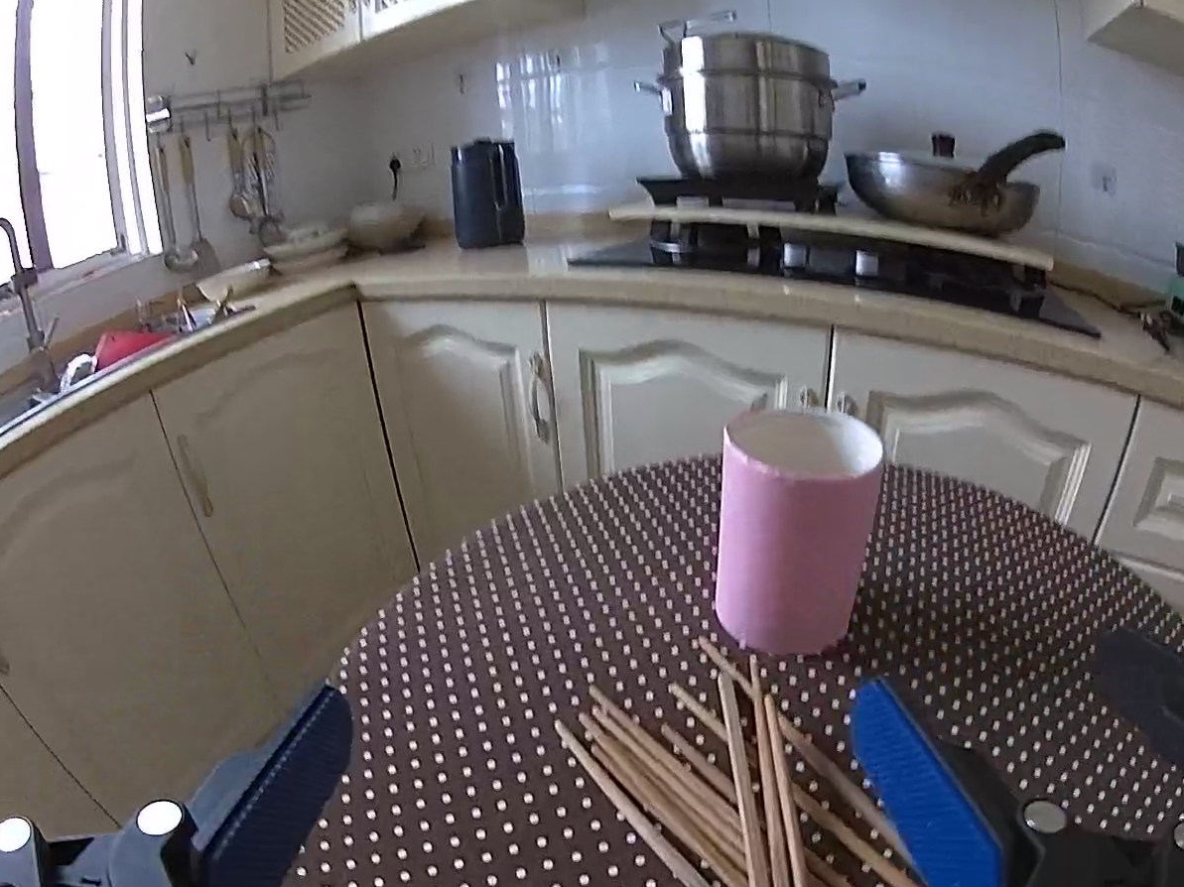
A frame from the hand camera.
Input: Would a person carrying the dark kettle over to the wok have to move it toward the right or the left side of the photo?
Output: right
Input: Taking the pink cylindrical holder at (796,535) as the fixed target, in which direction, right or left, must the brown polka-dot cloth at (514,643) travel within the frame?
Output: right
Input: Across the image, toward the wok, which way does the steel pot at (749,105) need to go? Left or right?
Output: right
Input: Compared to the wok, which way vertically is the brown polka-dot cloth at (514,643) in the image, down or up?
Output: down
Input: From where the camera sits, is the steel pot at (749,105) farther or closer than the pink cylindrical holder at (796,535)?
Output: farther
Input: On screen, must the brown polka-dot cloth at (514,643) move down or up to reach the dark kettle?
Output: up
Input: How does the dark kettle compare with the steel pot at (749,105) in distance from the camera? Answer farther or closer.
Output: farther
